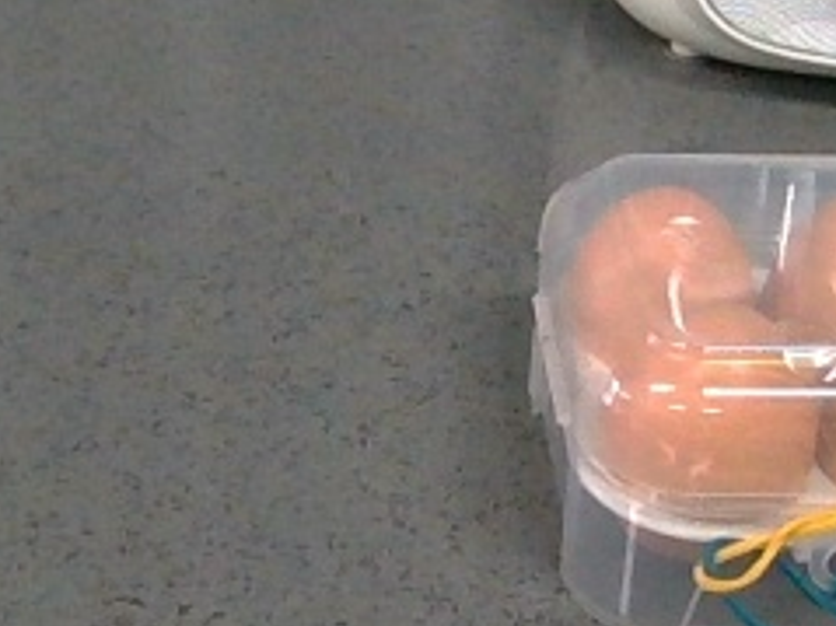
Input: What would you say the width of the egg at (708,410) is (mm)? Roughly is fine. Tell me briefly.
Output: Somewhere near 39 mm.
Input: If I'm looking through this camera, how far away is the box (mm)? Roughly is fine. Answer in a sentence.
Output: The camera is 256 mm from the box.
